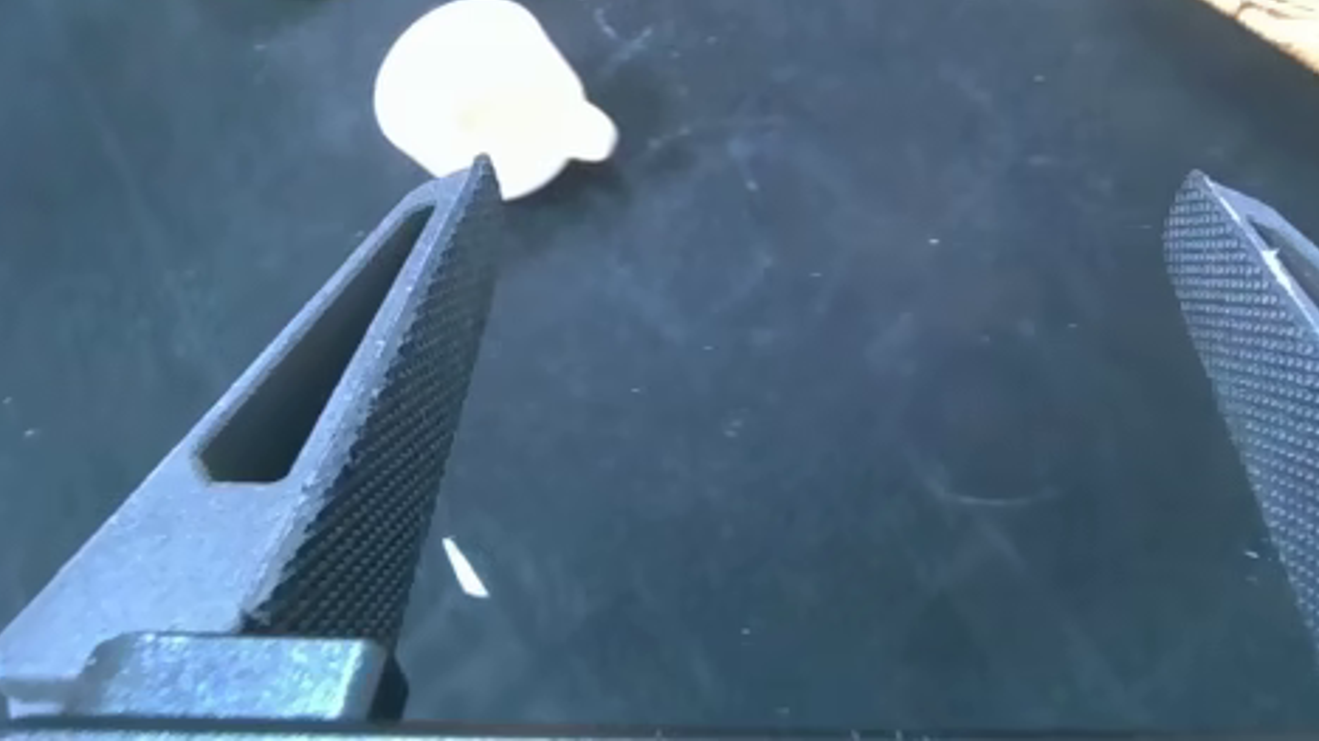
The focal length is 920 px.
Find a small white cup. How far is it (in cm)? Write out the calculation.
Location: (480, 91)
Opposite edges: (420, 21), (541, 184)
Size in the image = √((541 - 420)² + (184 - 21)²) = 203 px
Physical size ≈ 6.2 cm
Depth = focal length · physical size / size in the image = 920 · 6.2 / 203 = 28.1 cm
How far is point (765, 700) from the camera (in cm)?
22.6
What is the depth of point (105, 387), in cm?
31.1
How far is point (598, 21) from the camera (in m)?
0.316
